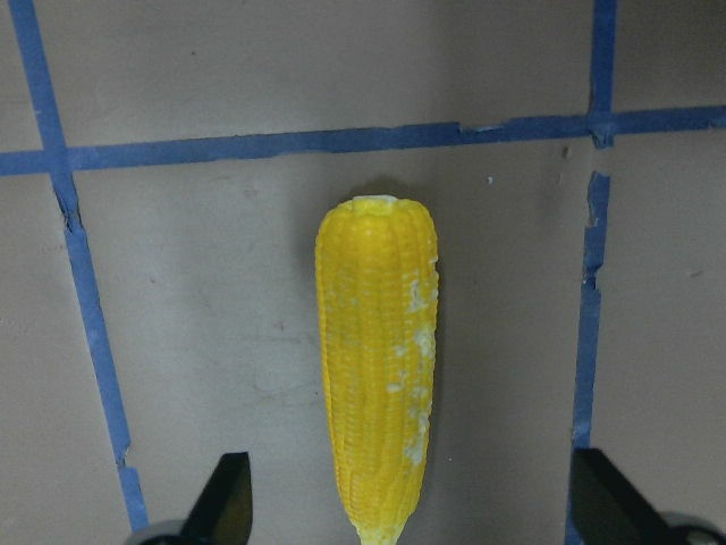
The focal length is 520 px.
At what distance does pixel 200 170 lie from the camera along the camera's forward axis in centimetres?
23.1

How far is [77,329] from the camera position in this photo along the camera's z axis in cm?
25.2

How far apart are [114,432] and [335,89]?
204mm

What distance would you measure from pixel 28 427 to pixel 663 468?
1.108 feet

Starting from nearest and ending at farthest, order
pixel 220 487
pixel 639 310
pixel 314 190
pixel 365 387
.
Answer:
pixel 220 487 → pixel 365 387 → pixel 314 190 → pixel 639 310

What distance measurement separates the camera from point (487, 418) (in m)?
0.274

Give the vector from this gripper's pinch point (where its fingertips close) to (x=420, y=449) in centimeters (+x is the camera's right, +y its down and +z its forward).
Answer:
(1.2, 2.2, 7.6)

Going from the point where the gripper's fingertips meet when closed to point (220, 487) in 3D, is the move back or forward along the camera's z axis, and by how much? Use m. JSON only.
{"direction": "back", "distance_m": 0.036}

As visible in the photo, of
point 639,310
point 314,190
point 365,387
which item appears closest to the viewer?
point 365,387

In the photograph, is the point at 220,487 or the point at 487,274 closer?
the point at 220,487

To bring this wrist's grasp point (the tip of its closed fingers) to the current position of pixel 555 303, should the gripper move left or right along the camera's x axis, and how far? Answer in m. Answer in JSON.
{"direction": "right", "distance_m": 0.079}

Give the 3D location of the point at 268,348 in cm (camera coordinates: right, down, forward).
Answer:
(-4.9, 3.8, 25.9)

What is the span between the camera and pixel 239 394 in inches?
10.47

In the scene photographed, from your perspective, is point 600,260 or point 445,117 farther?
point 600,260

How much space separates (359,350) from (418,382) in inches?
1.18

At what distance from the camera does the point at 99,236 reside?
239 millimetres

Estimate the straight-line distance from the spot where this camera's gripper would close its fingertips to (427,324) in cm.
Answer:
6.8

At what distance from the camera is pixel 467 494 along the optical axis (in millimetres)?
289

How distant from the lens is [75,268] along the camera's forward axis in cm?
24.3

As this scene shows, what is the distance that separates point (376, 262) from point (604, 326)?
13.3 cm

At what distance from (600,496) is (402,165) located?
0.153 meters

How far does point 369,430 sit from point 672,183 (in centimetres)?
17.6

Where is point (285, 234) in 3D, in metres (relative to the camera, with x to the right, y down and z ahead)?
(-0.038, -0.017, 0.241)

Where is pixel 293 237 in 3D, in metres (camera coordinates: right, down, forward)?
(-0.034, -0.015, 0.242)

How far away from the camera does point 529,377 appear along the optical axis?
0.879 feet

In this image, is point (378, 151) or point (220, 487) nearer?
point (220, 487)

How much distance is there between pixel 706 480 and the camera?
0.291 m
